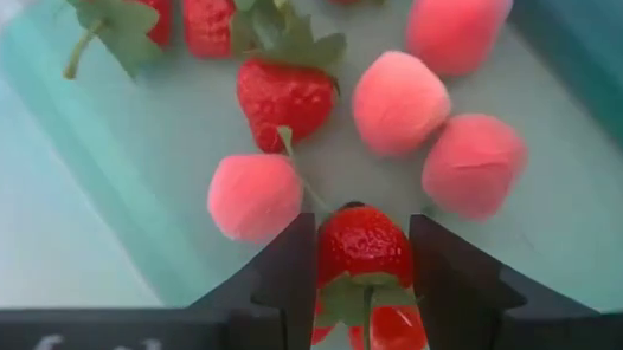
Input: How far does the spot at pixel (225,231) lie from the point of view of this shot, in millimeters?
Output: 132 mm.
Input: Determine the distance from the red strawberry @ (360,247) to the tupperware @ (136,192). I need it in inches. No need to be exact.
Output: 4 in.
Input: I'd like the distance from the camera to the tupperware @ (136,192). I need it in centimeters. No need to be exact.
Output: 16 cm.
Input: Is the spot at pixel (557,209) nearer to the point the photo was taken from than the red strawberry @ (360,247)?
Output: No.
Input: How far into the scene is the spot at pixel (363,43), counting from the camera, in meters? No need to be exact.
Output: 0.15 m.
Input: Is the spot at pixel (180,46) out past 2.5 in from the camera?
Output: Yes.
